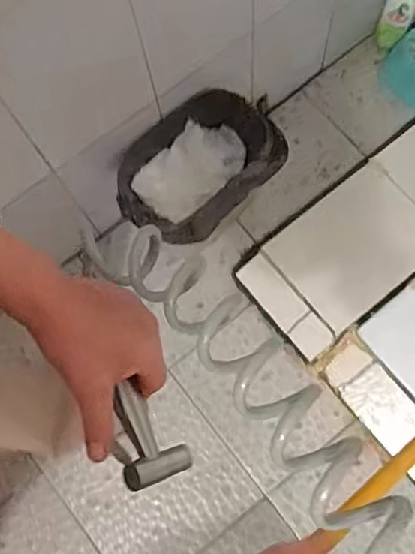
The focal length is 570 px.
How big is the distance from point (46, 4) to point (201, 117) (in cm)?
42.6

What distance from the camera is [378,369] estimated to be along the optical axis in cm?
107.6

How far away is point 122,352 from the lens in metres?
0.40

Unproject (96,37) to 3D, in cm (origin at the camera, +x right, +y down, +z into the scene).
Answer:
(-14.2, -30.7, 74.4)

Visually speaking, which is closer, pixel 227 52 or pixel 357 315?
pixel 227 52

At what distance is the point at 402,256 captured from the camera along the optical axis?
3.687 feet

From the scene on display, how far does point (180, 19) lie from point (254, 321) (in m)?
0.57

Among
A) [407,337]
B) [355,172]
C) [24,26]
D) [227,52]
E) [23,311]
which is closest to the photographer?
[23,311]

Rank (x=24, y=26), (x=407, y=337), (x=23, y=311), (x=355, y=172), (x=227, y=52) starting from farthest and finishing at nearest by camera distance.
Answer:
(x=355, y=172) > (x=407, y=337) > (x=227, y=52) > (x=24, y=26) > (x=23, y=311)

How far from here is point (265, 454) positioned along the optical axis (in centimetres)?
108.6

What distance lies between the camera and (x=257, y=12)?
95.7cm

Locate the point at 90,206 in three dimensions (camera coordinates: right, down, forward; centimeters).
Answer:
(-20.1, -12.2, 99.2)

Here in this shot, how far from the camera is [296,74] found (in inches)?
48.54

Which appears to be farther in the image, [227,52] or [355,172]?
[355,172]

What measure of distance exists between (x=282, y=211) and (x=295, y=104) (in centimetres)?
24.5

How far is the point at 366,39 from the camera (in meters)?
1.25

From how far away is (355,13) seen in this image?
1.16m

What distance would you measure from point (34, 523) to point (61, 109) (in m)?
0.76

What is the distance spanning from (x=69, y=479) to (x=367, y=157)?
0.89 metres

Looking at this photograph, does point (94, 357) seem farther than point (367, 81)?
No

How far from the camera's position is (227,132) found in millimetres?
1078

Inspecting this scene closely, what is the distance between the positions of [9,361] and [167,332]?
0.31 meters

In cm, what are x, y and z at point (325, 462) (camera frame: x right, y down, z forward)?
(22.7, 35.6, 107.2)
